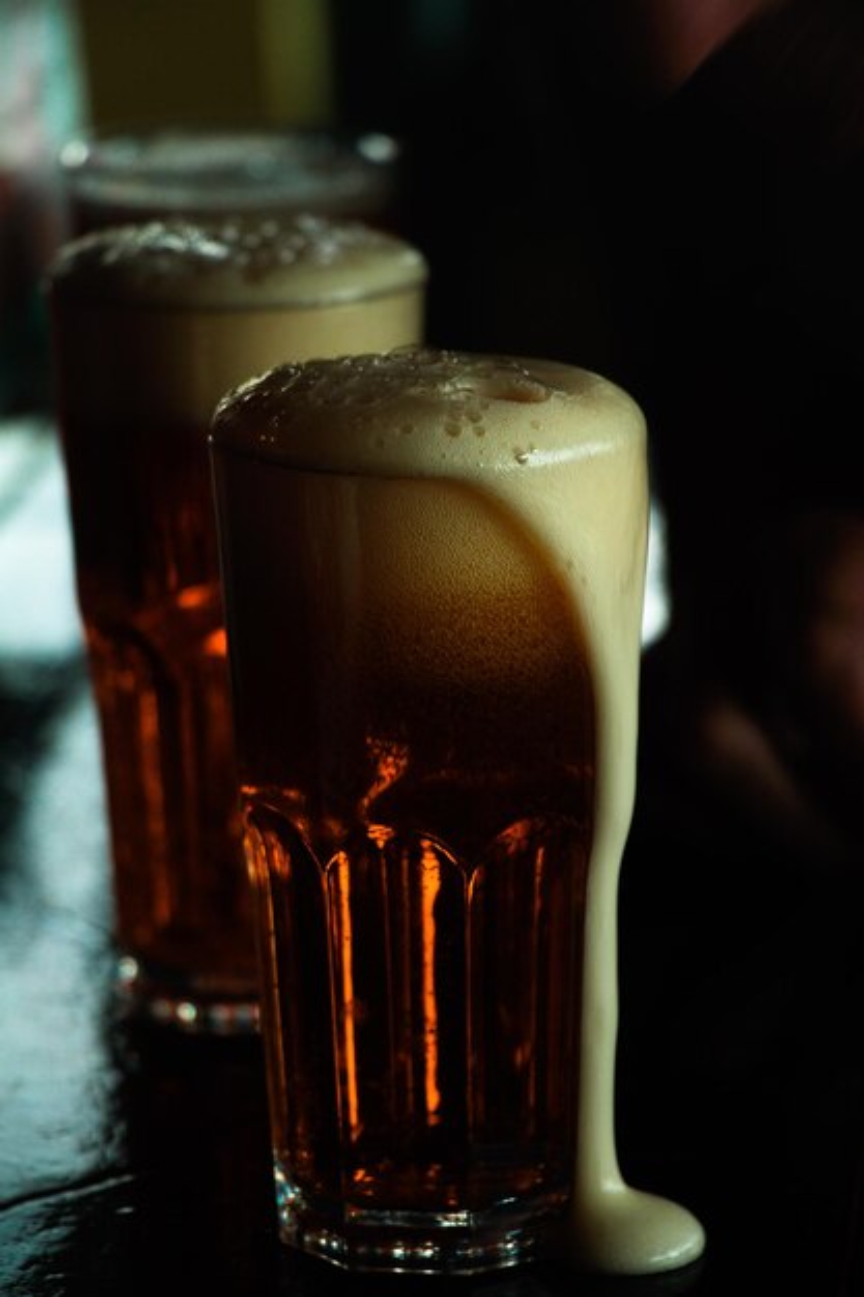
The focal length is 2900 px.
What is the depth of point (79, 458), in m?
0.601
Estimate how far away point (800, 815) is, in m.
0.671
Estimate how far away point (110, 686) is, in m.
0.636
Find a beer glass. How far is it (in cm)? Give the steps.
Location: (442, 796)
Edge pixels: (417, 349), (461, 1269)
Size in the image = √((461 - 417)² + (1269 - 349)²) = 921 px
Physical size ≈ 16.5 cm
Depth = focal length · physical size / size in the image = 2900 · 16.5 / 921 = 52.0 cm
